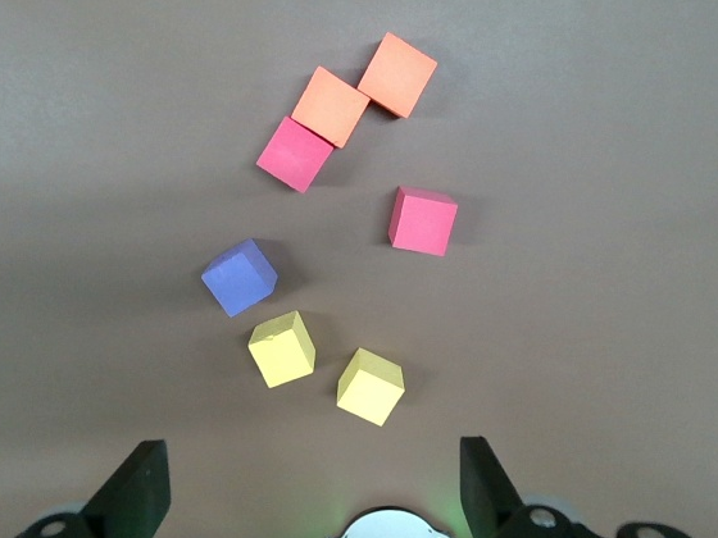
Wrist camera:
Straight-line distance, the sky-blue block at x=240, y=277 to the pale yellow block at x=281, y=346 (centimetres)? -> about 9.8 cm
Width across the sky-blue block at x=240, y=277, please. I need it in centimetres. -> about 7.3 cm
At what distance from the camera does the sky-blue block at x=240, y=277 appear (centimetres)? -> about 56.0 cm
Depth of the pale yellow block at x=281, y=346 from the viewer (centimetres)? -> about 59.0 cm
